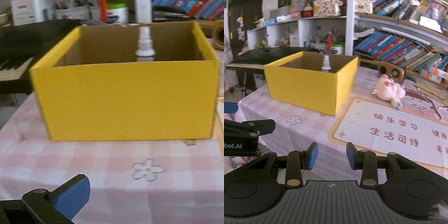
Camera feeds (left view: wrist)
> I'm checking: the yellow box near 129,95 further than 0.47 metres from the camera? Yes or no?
No
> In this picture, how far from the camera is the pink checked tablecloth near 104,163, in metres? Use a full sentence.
The camera is separated from the pink checked tablecloth near 104,163 by 0.315 metres.
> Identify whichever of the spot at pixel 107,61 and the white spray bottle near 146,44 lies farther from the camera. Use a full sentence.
Of the spot at pixel 107,61 and the white spray bottle near 146,44, the camera is farther from the spot at pixel 107,61.
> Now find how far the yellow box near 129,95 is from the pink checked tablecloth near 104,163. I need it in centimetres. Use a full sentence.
Measured in 3D, the distance from the pink checked tablecloth near 104,163 to the yellow box near 129,95 is 9.3 centimetres.
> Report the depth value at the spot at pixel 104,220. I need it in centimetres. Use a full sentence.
The estimated depth of the spot at pixel 104,220 from the camera is 31.3 centimetres.
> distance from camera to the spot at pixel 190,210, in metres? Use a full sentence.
Along the camera's viewing axis, the spot at pixel 190,210 is 0.273 metres out.
